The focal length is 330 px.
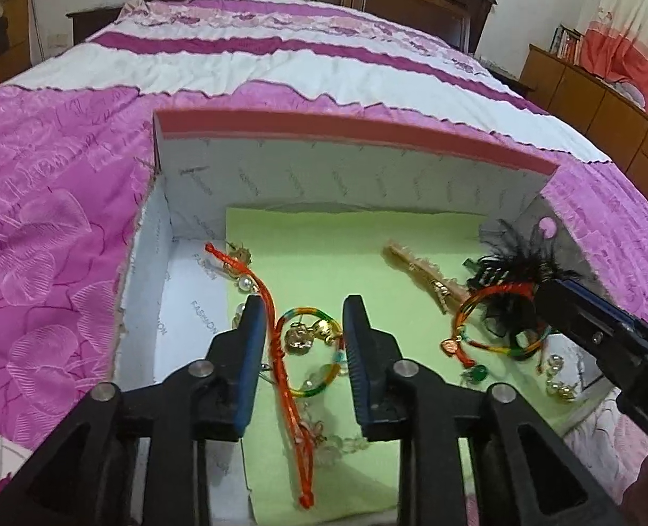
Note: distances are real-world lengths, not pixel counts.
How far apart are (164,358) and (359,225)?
0.451ft

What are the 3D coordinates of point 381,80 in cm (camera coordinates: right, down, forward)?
(11.0, -32.8, 52.0)

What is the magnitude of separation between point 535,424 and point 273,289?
0.145 meters

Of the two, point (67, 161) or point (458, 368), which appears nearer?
point (458, 368)

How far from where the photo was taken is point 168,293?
0.162 metres

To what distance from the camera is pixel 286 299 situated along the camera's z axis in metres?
0.176

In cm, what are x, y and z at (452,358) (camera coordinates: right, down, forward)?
(7.3, 5.6, 17.1)

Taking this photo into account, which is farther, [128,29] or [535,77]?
[535,77]

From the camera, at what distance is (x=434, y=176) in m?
0.191

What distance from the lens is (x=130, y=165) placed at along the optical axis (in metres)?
0.190

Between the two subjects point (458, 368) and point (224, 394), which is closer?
point (224, 394)

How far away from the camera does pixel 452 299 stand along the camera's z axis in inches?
7.60

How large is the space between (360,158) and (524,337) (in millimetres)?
151

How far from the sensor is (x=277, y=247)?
0.632ft

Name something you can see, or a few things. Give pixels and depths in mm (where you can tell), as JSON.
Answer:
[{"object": "box", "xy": [350, 138], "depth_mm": 158}, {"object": "red cord bracelet", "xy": [278, 340]}]

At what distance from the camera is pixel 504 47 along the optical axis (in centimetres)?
161.5

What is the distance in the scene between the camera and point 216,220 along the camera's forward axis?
0.185m

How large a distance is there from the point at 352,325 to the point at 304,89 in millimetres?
373
